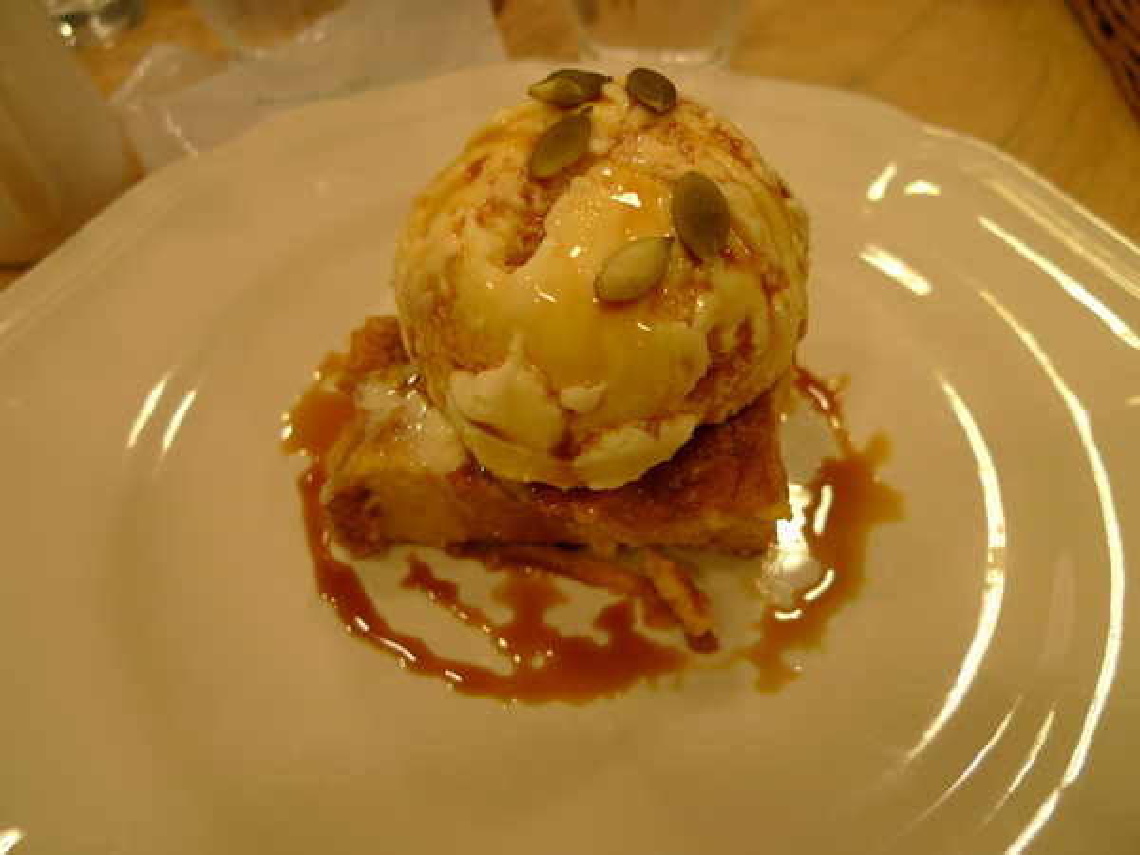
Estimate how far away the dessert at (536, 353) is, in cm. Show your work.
Opposite edges: (586, 71), (586, 582)
True size ≈ 9.4 cm
Size in pixels = 582 - 71 = 511 px
Focal length ≈ 790 px
Depth = focal length * true size / size in pixels = 790 * 9.4 / 511 = 14.5 cm
